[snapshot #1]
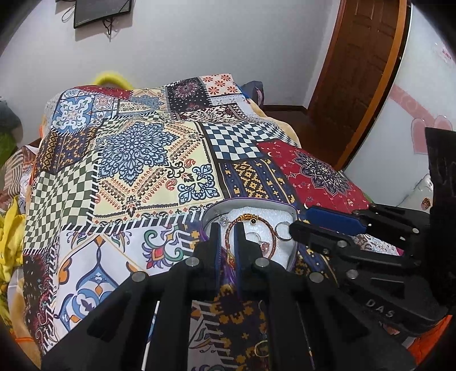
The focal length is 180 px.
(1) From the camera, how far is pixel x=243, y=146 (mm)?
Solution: 293 mm
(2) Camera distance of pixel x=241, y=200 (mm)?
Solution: 184 mm
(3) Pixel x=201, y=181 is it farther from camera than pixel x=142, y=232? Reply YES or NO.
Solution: YES
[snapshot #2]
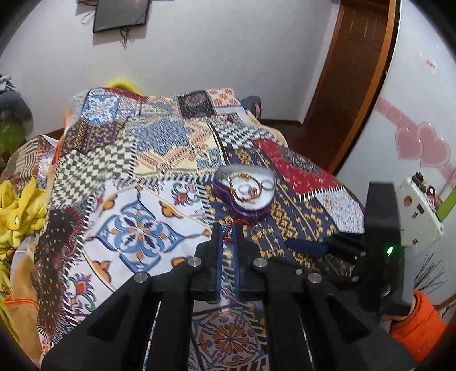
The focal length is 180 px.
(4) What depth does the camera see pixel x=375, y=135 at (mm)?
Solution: 813 mm
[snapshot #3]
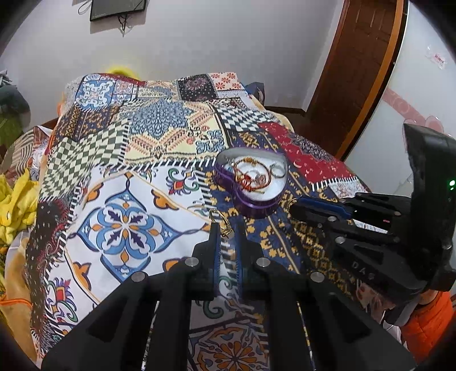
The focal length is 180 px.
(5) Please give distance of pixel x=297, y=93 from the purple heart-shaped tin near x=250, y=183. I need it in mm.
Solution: 2082 mm
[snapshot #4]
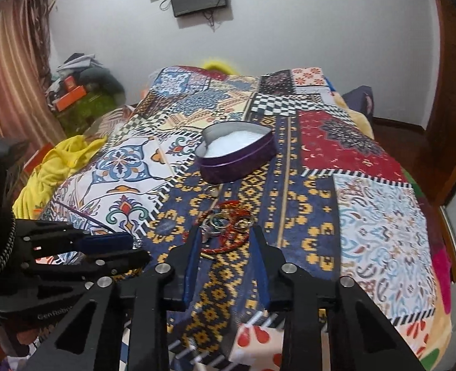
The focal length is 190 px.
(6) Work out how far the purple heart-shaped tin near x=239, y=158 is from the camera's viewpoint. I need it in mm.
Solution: 208 mm
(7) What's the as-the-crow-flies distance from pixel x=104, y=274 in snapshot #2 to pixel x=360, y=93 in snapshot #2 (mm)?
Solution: 2060 mm
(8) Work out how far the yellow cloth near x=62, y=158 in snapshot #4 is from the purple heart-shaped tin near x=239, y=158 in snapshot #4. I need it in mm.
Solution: 665 mm
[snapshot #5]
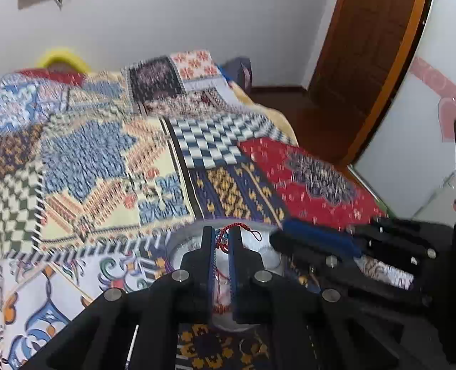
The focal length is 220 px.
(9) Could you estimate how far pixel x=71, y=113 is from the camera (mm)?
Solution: 346 mm
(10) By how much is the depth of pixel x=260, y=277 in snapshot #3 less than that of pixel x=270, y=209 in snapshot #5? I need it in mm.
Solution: 163 mm
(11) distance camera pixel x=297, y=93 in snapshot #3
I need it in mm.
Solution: 1793 mm
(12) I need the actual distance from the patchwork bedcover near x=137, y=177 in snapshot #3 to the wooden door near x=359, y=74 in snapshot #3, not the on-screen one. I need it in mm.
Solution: 2008 mm
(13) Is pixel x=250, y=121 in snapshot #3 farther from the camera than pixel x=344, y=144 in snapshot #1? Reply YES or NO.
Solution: NO
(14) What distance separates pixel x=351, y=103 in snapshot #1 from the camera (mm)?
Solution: 1295 mm
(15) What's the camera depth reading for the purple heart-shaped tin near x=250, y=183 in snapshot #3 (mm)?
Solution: 211 mm
